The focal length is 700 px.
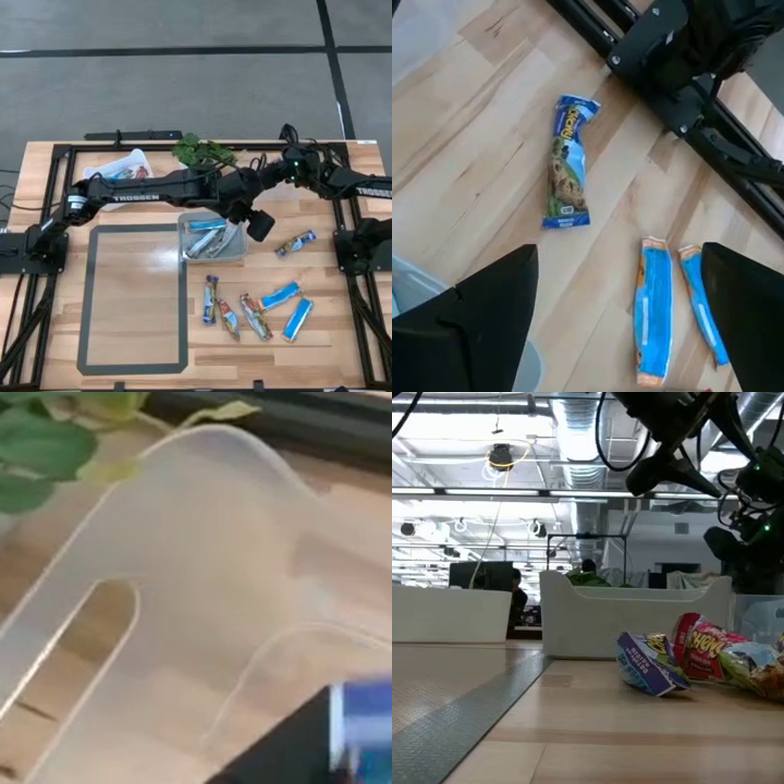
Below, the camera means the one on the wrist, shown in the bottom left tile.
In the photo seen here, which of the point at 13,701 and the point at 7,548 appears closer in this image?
the point at 13,701

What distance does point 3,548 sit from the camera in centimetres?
30.7

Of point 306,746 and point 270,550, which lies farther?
point 270,550

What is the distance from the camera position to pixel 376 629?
218 millimetres

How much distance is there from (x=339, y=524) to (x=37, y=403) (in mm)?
104

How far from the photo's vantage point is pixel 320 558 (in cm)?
24.2

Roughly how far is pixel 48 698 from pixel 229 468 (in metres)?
0.11

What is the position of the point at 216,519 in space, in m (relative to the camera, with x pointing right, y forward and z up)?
(0.009, 0.269, 0.025)

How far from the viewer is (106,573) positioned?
0.28m

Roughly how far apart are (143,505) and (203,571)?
4.5 centimetres

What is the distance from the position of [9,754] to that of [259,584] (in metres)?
0.10

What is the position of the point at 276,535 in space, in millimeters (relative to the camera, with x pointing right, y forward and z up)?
(29, 254, 19)

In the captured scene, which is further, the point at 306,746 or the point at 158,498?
the point at 158,498

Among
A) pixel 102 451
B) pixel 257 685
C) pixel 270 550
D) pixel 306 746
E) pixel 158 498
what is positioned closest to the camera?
pixel 306 746

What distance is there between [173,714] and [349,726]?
157 mm

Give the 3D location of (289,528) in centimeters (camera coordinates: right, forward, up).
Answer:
(3.4, 25.4, 2.1)

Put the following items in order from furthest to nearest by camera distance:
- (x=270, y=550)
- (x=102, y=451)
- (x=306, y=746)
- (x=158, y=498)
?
(x=158, y=498)
(x=270, y=550)
(x=102, y=451)
(x=306, y=746)

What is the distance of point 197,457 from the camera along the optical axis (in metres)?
0.28

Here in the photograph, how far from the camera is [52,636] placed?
272mm

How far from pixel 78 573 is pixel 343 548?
10.3cm

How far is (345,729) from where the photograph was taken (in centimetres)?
8.2

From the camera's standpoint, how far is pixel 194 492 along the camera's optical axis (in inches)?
11.00

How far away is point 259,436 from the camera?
0.920 feet
